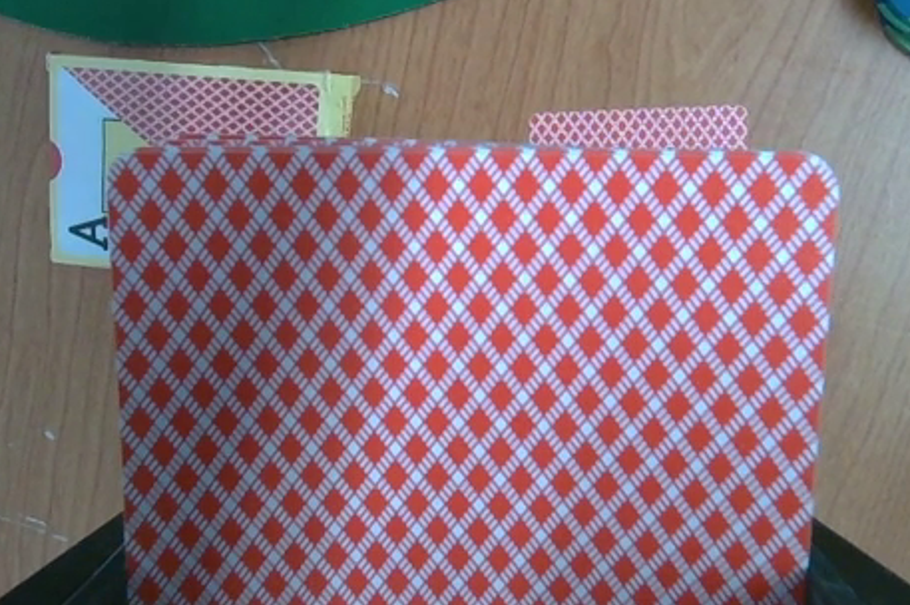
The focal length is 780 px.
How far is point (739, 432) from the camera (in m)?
0.07
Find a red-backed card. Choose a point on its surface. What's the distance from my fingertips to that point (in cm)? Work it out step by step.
Where the fingertips would meet: pixel (458, 535), depth ≈ 9.5 cm
Red-backed card: pixel (470, 404), depth ≈ 7.0 cm
Forward = object depth − fingertip depth = 7.0 − 9.5 = -2.5 cm
Right of the fingertips ≈ 0.1 cm
Down from the fingertips ≈ -2.1 cm
Straight-line distance = √(forward² + right² + down²) = √((-2.5)² + 0.1² + (-2.1)²) = 3.3 cm
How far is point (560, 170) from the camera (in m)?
0.07
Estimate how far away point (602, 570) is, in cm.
7.1
